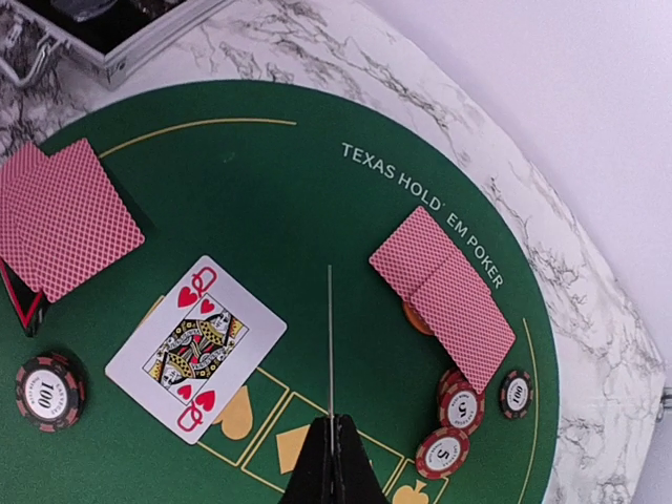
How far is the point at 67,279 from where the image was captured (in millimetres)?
152

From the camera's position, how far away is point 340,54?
27.8 cm

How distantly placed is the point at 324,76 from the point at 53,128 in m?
0.205

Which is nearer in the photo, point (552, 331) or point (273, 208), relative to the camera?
point (273, 208)

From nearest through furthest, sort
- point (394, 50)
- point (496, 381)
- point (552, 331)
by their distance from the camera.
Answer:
1. point (496, 381)
2. point (552, 331)
3. point (394, 50)

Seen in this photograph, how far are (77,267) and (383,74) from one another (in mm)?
275

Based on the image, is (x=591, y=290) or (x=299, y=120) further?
(x=591, y=290)

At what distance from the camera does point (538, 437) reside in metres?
0.245

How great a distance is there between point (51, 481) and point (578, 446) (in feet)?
1.413

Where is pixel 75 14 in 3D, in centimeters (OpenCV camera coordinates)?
(-19.5, -18.2, 19.1)

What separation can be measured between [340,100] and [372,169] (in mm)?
62

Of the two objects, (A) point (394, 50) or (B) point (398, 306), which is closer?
(B) point (398, 306)

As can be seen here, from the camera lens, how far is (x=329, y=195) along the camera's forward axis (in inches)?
9.22

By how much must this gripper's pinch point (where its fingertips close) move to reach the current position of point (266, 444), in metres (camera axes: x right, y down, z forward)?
(-0.035, 0.057, 0.086)

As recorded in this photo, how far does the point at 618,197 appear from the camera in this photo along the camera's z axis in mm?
297

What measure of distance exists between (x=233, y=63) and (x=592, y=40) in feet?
0.982

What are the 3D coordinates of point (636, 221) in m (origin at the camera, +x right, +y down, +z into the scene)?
(0.340, -0.031, 0.296)

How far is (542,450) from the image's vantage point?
0.800 ft

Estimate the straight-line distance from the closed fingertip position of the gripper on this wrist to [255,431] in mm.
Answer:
107

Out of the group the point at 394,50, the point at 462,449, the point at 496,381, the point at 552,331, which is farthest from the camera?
the point at 394,50

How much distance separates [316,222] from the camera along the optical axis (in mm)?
226

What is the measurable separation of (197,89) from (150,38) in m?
0.052

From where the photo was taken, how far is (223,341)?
18.8cm

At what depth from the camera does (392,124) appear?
0.271m

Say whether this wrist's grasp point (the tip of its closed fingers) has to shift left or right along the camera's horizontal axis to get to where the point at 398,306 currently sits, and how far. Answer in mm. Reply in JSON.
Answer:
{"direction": "right", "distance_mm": 45}

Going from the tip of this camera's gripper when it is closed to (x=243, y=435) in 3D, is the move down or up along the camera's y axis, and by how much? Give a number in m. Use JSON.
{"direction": "down", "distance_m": 0.050}

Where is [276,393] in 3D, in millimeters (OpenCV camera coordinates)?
(-28, 80, 190)
